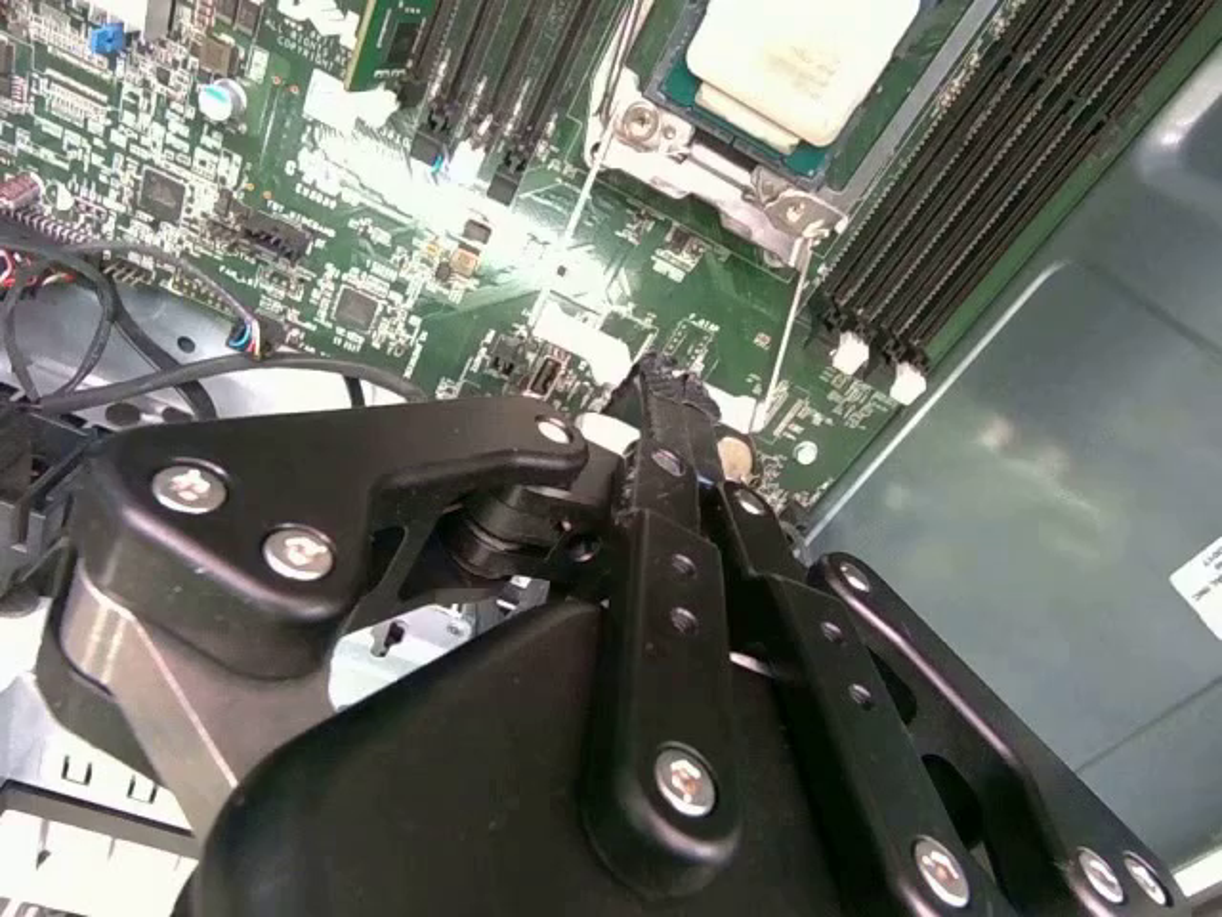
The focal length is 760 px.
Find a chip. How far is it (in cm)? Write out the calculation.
Pixel: (163, 195)
Edge pixels: (139, 191), (184, 200)
Size in the image = sqrt((184 - 139)^2 + (200 - 191)^2) = 46 px
True size ≈ 1.2 cm
Depth = focal length * true size / size in the image = 760 * 1.2 / 46 = 19.8 cm
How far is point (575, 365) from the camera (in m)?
0.233
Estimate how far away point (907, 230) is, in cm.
20.4
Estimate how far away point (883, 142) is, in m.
0.192
